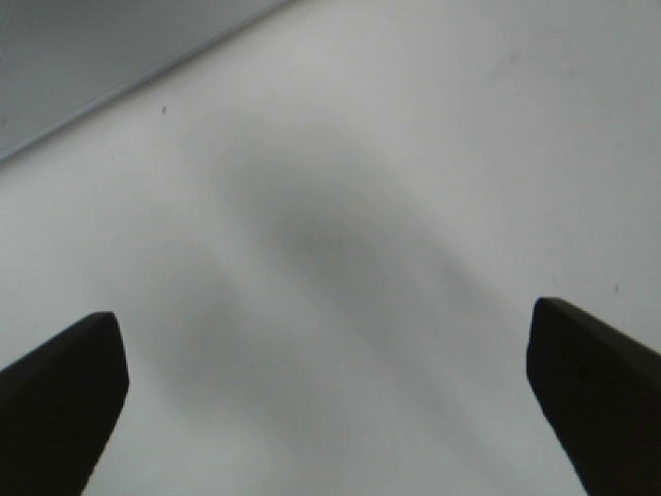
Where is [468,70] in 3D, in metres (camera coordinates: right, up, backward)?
(0.073, 0.080, -0.267)

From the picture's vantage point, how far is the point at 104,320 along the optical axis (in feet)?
0.366

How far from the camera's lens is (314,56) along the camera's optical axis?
0.263 meters

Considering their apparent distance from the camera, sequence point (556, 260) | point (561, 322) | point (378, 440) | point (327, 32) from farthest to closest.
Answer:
point (327, 32)
point (556, 260)
point (378, 440)
point (561, 322)

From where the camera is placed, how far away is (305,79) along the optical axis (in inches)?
10.23

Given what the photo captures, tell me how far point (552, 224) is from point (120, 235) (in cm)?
20.6

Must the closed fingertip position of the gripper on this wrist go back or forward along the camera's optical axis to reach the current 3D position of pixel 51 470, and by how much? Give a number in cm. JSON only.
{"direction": "back", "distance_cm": 2.9}

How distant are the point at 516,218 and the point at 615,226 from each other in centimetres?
4.8

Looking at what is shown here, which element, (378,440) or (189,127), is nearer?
(378,440)

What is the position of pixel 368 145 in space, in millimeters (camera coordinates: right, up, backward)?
(20, 40, -254)

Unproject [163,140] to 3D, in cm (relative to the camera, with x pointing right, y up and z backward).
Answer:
(-8.0, 4.1, -24.8)

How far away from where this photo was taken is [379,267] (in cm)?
24.0

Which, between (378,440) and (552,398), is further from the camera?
(378,440)

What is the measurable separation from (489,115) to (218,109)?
0.449 feet

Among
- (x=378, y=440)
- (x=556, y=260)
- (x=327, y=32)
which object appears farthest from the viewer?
(x=327, y=32)

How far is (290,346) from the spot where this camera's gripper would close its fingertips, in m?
0.113

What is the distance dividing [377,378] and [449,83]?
0.499 ft

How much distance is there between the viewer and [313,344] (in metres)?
0.231

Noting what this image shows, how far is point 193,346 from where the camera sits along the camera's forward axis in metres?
0.228

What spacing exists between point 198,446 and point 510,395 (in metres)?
0.140

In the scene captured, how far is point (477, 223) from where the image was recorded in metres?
0.248

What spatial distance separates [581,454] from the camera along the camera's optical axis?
0.103 m

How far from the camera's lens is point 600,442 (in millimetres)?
96

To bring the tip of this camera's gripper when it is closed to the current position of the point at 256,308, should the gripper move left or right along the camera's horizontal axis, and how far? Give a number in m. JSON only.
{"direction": "left", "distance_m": 0.033}

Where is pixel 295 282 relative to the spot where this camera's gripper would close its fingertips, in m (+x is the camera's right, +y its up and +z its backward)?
(-0.015, 0.005, -0.116)

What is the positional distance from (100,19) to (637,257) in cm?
26.0
